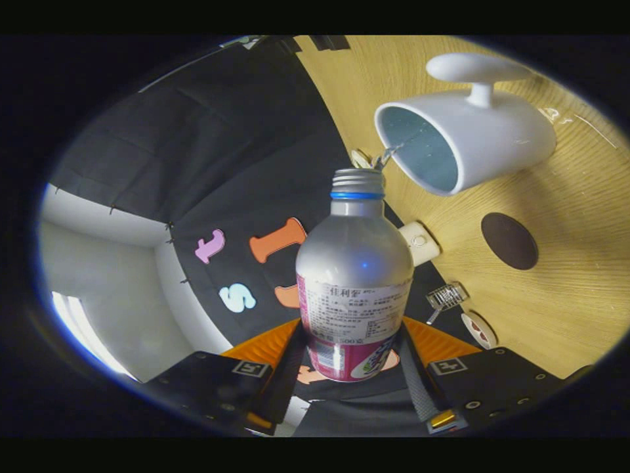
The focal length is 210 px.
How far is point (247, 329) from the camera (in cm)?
94.3
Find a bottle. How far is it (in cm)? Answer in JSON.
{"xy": [354, 255], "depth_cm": 9.1}
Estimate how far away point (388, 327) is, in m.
0.106
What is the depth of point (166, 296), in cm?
140.9
